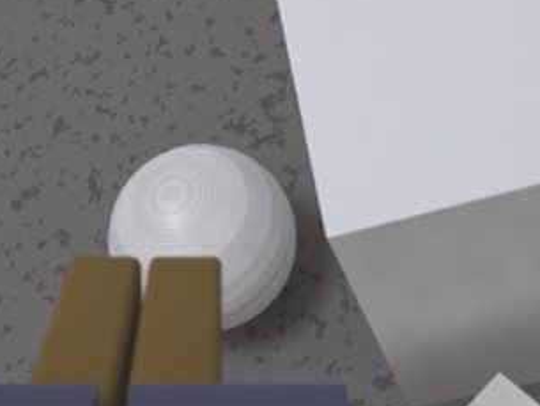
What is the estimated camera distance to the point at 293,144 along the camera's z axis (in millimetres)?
276

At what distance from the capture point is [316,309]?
9.88 inches

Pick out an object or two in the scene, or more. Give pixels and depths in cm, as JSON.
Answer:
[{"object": "ball", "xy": [209, 220], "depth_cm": 21.9}]

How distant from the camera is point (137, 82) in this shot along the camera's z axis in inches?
11.92

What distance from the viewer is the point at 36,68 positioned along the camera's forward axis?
0.318 meters

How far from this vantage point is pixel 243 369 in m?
0.248

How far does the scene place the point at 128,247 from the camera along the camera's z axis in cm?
22.5
